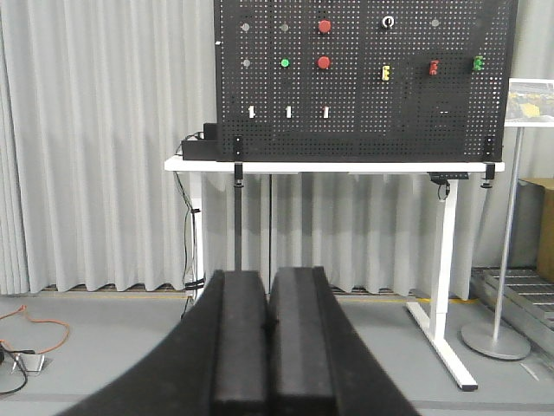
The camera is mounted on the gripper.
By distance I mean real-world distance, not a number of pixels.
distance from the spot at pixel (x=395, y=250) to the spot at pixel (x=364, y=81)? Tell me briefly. Somewhere around 1.17 metres.
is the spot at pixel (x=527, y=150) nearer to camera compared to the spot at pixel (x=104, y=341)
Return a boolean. False
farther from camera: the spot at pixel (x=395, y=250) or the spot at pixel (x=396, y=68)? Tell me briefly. It's the spot at pixel (x=395, y=250).
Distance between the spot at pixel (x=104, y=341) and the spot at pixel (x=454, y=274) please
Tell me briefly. Around 1.77 metres, point to point.
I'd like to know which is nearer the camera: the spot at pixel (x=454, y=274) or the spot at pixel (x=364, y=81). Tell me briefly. The spot at pixel (x=364, y=81), it seems.
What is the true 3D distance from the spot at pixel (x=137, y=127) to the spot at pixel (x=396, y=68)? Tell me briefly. Best guess: 1.30 metres.
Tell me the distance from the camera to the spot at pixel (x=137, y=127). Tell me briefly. Close to 2.15 metres.
